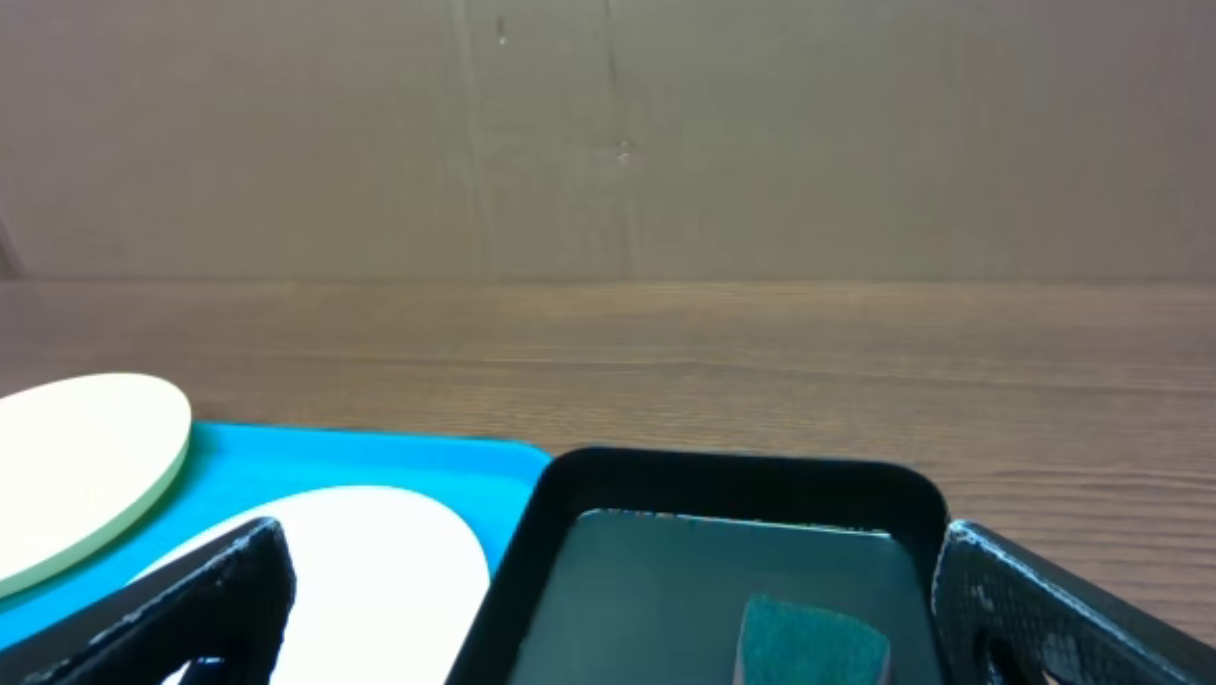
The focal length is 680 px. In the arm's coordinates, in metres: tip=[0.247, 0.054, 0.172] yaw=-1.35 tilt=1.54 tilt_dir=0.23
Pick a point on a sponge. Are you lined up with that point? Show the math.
Sponge: pixel (814, 646)
Where the gripper would land if lowered vertically: below the image
Offset right in the image ≈ 0.059 m
Offset up in the image ≈ 0.099 m
Image right, in the arm's axes = (cos(yaw), sin(yaw)) = (cos(-1.35), sin(-1.35)) = (0.219, -0.976)
Image up, in the arm's axes = (-sin(yaw), cos(yaw)) = (0.976, 0.219)
Move = offset right * image right + offset up * image up = 0.059 * (0.219, -0.976) + 0.099 * (0.976, 0.219) = (0.110, -0.036) m
Goal = tip + move = (0.247, 0.054) + (0.110, -0.036) = (0.357, 0.018) m
Length of the move = sqrt(0.110^2 + (-0.036)^2) = 0.116 m
Lined up (within 0.02 m)? 0.116 >= 0.02, so no
